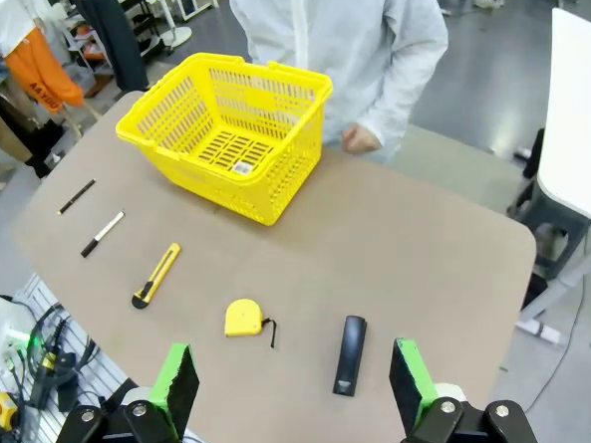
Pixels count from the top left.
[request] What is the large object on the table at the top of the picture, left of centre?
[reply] It is a plastic basket with openwork sides.
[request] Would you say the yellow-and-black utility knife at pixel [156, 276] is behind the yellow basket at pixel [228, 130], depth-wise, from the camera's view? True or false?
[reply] false
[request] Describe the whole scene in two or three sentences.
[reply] A beige table holds a yellow plastic basket and several small items, including a marker, a utility knife, a tape measure and a black stapler-like object. A person in white protective clothing stands on the far side of the table. Two gripper fingers with green parts reach in from the bottom of the picture.
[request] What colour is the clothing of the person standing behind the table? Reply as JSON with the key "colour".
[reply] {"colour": "white"}
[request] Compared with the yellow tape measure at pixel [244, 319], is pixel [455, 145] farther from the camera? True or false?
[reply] true
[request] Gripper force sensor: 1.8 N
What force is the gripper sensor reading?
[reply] 1.8 N
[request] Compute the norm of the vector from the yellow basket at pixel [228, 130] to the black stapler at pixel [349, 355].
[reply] approximately 21.0in
